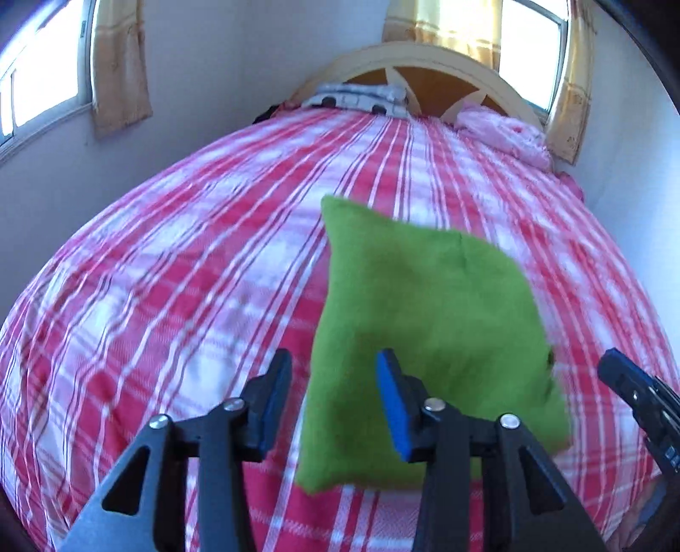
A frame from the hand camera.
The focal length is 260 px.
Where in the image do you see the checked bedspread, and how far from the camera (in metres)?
170,297, 0.234 metres
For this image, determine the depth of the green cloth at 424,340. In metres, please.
0.152 metres
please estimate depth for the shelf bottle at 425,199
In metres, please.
No shelf bottle in this image
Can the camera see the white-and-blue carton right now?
No
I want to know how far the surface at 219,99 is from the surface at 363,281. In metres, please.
1.797 metres
